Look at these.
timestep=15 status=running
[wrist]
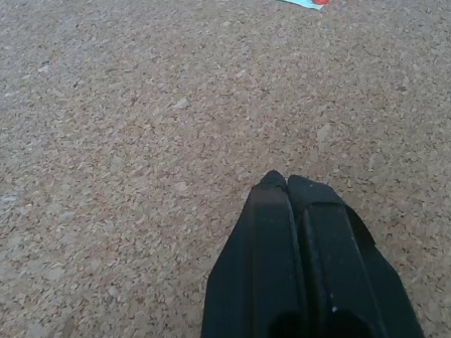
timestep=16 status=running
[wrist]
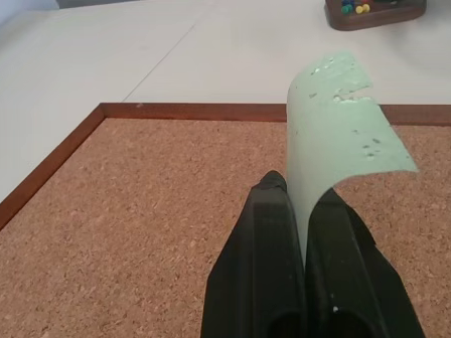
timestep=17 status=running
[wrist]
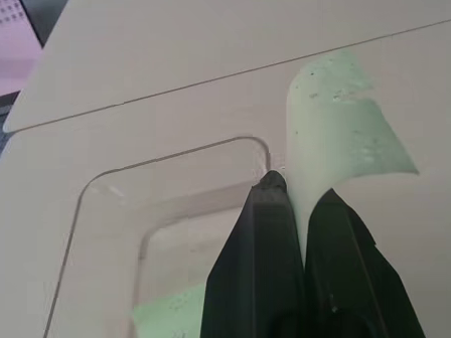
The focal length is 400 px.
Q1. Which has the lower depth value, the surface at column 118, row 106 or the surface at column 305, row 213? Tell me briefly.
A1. The surface at column 305, row 213 is closest.

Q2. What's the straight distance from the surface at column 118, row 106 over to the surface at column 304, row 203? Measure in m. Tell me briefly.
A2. Roughly 0.288 metres in a straight line.

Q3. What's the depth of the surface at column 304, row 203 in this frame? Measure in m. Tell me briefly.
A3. The depth is 0.072 metres.

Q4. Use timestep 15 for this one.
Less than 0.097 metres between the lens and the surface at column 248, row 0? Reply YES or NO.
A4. NO

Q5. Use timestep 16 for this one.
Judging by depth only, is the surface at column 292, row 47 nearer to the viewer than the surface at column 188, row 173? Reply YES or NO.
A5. NO

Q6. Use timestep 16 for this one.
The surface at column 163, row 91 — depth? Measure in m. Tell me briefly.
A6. Estimated at 0.352 metres.

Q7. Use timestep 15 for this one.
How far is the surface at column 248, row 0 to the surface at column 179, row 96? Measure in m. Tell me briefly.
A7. It's about 0.070 metres.

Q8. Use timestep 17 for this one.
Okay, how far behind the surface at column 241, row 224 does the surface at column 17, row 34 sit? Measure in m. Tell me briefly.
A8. The surface at column 17, row 34 sits 0.586 metres further back.

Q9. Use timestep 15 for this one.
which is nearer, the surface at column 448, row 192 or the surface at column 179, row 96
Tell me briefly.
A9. I'd say the surface at column 448, row 192.

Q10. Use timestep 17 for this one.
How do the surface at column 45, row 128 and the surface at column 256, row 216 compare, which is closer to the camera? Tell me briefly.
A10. Looks like the surface at column 256, row 216.

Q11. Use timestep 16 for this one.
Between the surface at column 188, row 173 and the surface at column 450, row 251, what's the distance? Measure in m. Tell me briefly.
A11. Close to 0.143 metres.

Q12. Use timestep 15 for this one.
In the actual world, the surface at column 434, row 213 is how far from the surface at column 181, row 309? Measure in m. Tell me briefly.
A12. They're about 0.068 metres apart.

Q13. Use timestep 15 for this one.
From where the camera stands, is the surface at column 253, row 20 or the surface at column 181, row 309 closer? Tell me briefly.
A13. The surface at column 181, row 309 is nearer the lens.

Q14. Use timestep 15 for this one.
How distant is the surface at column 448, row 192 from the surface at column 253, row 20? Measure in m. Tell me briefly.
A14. About 0.106 metres apart.

